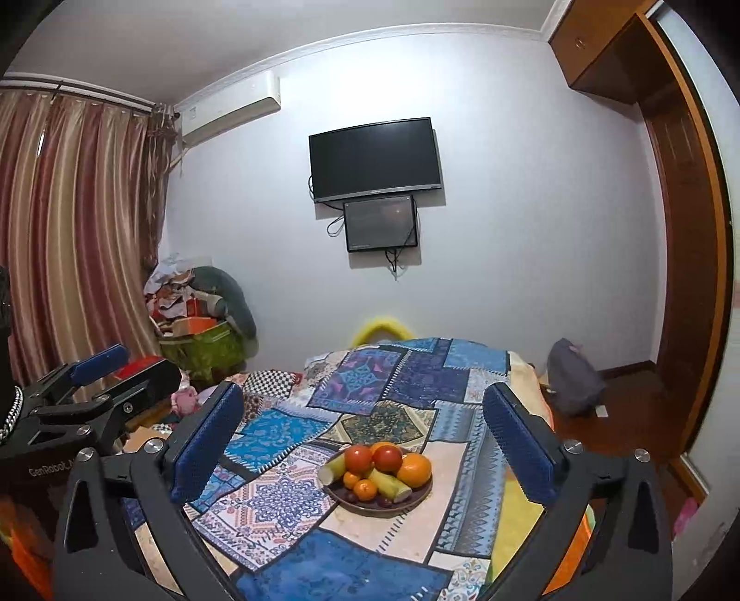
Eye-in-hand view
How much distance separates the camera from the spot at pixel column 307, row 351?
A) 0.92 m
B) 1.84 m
B
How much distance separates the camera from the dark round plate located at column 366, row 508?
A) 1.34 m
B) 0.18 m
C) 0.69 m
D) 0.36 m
D
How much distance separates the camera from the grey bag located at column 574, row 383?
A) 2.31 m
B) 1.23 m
B
